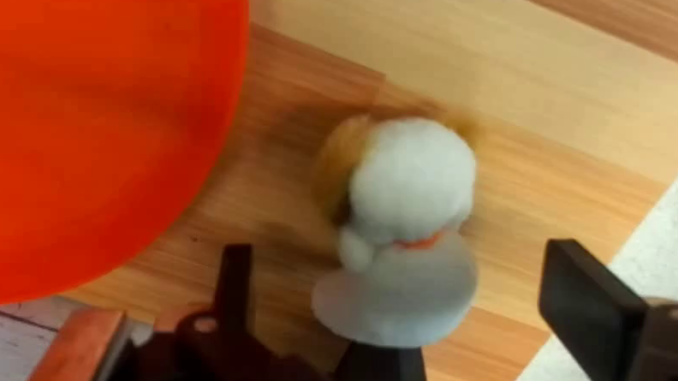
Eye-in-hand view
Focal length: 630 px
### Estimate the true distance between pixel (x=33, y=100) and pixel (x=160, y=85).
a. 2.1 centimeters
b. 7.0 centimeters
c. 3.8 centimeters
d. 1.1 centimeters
c. 3.8 centimeters

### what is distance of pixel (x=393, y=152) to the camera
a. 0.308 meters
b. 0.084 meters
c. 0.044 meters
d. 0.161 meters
d. 0.161 meters

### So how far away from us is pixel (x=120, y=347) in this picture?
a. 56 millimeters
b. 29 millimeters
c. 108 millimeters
c. 108 millimeters

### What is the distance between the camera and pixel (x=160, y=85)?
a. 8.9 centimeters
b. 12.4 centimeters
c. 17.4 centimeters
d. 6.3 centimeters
c. 17.4 centimeters

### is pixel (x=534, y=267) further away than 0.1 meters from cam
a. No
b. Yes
b. Yes

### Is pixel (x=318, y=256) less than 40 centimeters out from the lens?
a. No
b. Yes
b. Yes

